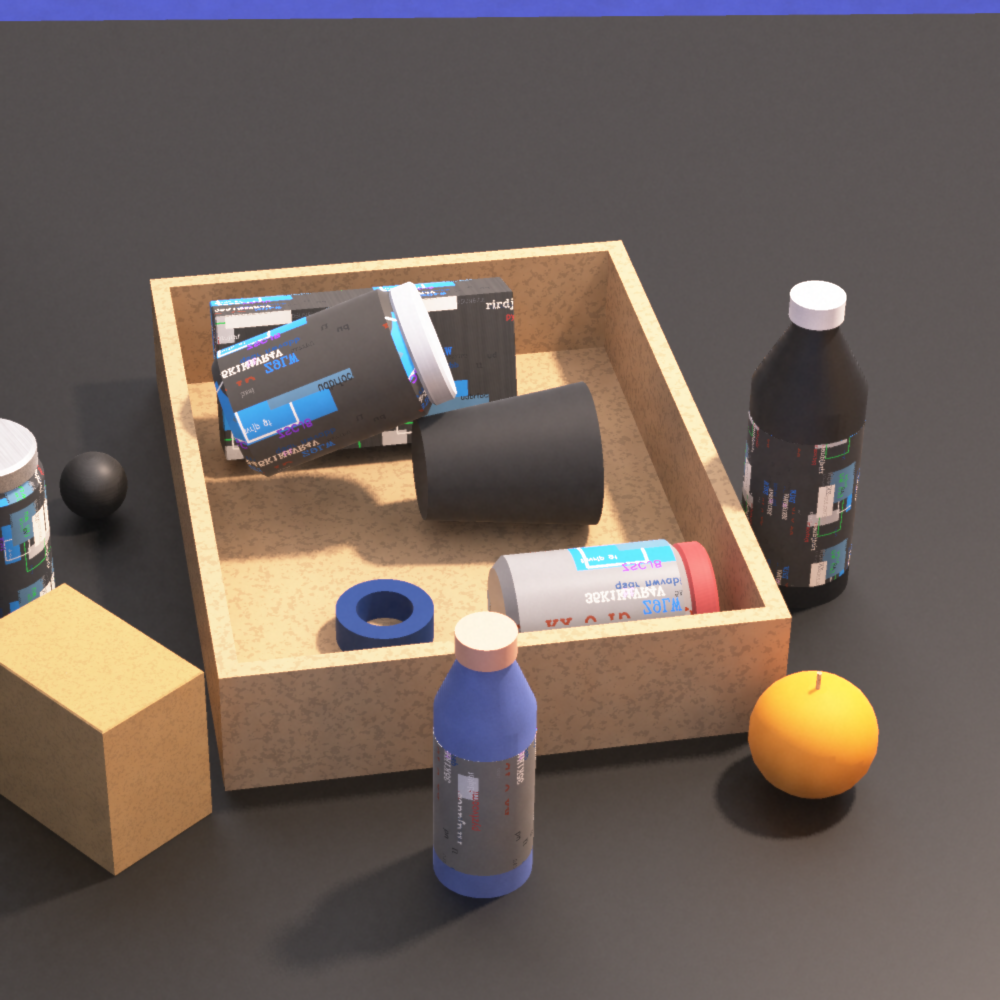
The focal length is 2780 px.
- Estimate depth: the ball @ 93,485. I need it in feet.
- About 5.3 ft.
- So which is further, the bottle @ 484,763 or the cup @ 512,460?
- The cup.
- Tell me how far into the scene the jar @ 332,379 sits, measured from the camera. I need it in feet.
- About 5.1 ft.
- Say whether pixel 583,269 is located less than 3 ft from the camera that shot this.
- No.
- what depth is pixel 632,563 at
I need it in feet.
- About 4.9 ft.
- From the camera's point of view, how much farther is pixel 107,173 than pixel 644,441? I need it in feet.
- About 0.9 ft.
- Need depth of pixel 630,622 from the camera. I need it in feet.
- About 4.8 ft.
